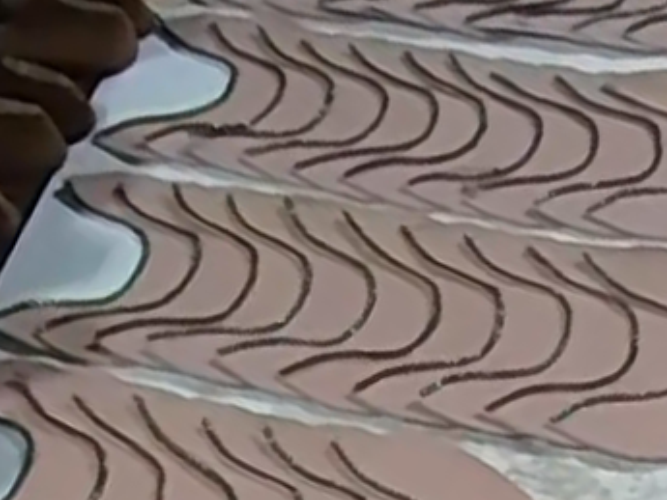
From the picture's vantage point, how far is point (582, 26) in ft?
3.370

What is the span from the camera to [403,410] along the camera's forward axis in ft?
2.652

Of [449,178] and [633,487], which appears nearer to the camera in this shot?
[633,487]

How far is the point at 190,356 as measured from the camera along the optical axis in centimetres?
86.2

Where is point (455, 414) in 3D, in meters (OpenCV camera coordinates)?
(0.076, 0.103, 0.799)

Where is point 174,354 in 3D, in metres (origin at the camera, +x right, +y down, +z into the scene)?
(-0.103, 0.069, 0.865)

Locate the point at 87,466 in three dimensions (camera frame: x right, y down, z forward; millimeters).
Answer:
(-150, 134, 811)

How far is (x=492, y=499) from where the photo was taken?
0.760 meters

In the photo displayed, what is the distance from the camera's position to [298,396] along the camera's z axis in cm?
82.8

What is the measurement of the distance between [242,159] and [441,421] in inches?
11.31

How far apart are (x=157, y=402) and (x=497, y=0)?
446mm

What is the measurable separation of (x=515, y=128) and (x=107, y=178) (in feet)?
0.999

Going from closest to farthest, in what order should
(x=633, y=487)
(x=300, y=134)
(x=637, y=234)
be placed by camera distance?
(x=633, y=487) → (x=637, y=234) → (x=300, y=134)

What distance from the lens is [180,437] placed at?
81.8 centimetres

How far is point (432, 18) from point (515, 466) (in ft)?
1.401

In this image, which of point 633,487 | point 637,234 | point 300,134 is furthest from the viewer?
point 300,134

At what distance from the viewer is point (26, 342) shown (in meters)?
0.883

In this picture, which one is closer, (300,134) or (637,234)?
(637,234)

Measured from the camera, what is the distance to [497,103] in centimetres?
98.5

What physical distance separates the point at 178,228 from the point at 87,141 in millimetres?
129

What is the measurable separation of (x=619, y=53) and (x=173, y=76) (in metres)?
0.354

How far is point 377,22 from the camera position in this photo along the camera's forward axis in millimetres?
1058
